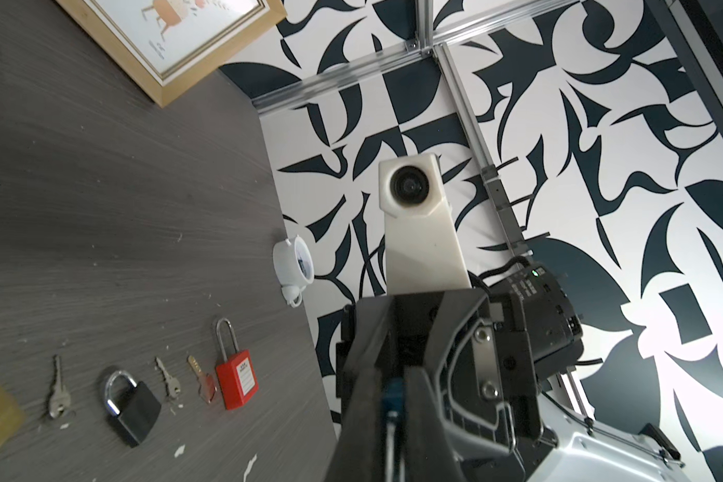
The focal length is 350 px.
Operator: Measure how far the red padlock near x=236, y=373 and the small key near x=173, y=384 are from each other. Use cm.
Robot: 7.3
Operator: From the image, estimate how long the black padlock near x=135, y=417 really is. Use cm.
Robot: 5.0
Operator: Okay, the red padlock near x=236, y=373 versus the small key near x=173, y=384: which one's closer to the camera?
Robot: small key
